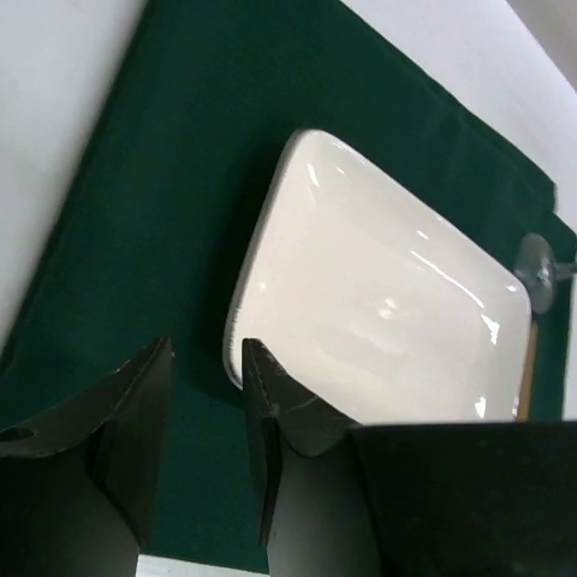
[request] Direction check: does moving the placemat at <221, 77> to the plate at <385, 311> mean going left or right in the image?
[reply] Right
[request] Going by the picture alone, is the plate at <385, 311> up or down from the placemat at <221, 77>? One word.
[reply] Down
